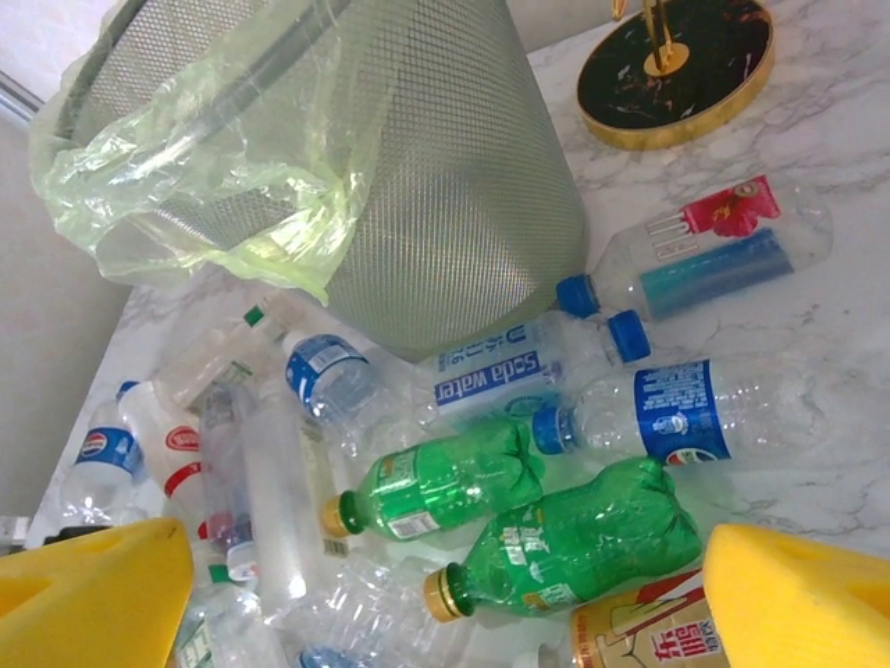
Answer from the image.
Up or down in the image: which way must the green bottle at (x=548, y=555) move to reach the blue-labelled bottle at (x=758, y=230)? Format: JSON

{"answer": "up"}

Quick one: is the blue-labelled bottle at (x=758, y=230) right or left of the gripper in the frame? Format: JSON

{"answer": "right"}

Taking the dark blue label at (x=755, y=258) as the starting point, is the green bottle at (x=548, y=555) up or down in the frame? Format: JSON

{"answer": "down"}

Keeping the blue-labelled bottle at (x=758, y=230) where it is, which way must the green bottle at (x=548, y=555) be moved to reach it, right or left? Format: JSON

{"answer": "right"}

Pretend the robot grabs the green bottle at (x=548, y=555) and brings it to the dark blue label. Does the gripper carry it left or right in the frame? Format: JSON

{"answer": "right"}

